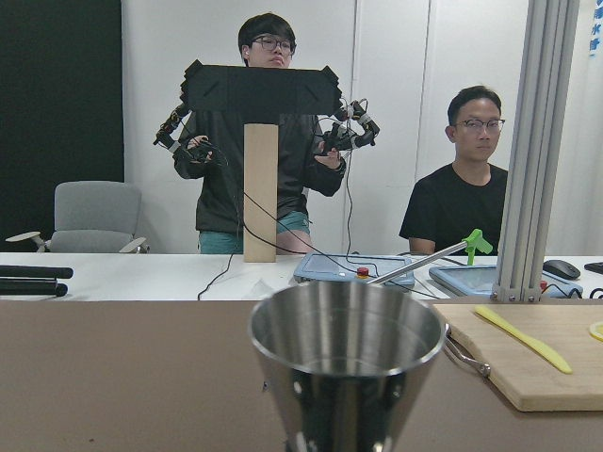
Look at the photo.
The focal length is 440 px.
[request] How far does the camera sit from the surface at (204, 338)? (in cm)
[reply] 54.2
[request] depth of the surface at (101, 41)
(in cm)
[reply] 218.1
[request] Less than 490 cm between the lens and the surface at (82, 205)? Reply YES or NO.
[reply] YES.
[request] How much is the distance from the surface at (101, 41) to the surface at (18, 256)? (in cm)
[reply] 138.3
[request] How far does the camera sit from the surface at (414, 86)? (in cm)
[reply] 253.3
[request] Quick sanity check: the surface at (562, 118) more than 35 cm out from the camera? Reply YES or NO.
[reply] YES.
